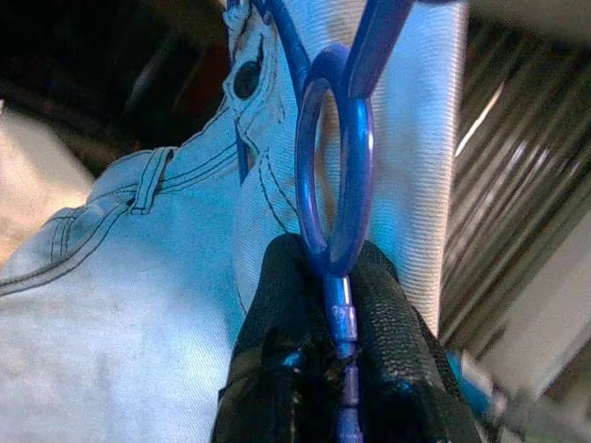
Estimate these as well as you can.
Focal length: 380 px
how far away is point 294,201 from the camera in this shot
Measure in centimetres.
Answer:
It's roughly 10.3 centimetres from the lens.
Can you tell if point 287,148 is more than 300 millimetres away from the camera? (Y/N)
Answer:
N
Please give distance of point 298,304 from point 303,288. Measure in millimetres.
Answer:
Roughly 4 millimetres in a straight line.
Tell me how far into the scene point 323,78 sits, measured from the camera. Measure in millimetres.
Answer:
Approximately 75 millimetres.
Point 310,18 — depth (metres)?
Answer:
0.092 metres.
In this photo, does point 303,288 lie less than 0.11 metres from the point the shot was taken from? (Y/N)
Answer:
Y
